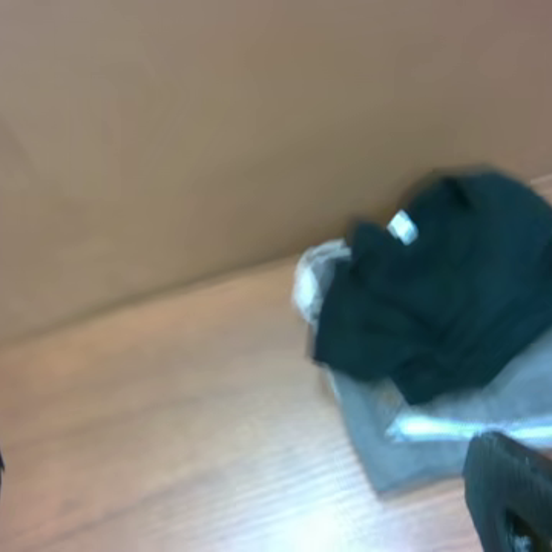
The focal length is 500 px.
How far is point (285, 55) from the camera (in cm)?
46.1
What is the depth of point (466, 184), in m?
0.533
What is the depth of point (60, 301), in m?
0.695
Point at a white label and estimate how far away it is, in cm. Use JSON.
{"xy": [400, 227], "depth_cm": 52.0}
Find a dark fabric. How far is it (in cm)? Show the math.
Pixel: (439, 304)
Endpoints: (341, 370), (546, 202)
Span in pixels = √((546 − 341)² + (370 − 202)²) = 265 px
True span ≈ 26.9 cm
Depth = focal length × true span / span in pixels = 500 × 26.9 / 265 = 50.8 cm
